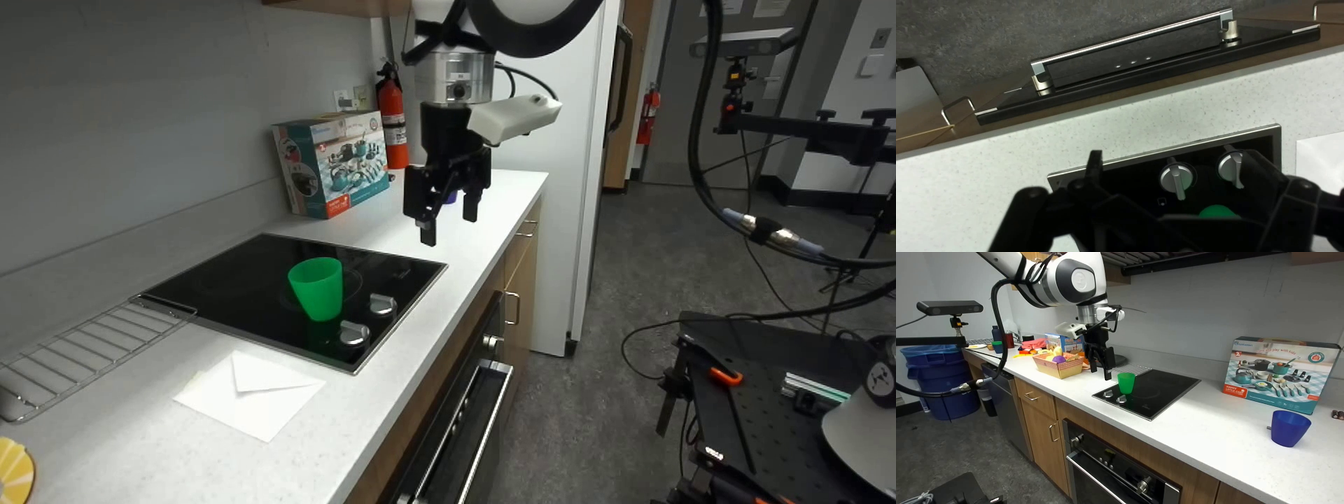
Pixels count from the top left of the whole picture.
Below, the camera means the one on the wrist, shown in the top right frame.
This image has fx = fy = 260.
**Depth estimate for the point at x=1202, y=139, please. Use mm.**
321

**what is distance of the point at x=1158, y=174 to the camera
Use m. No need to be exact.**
0.34

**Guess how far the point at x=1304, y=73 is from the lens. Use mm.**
286

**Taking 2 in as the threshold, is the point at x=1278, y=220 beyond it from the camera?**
yes

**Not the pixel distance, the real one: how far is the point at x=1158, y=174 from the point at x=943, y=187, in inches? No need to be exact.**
11

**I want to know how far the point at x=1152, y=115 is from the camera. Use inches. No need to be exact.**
12

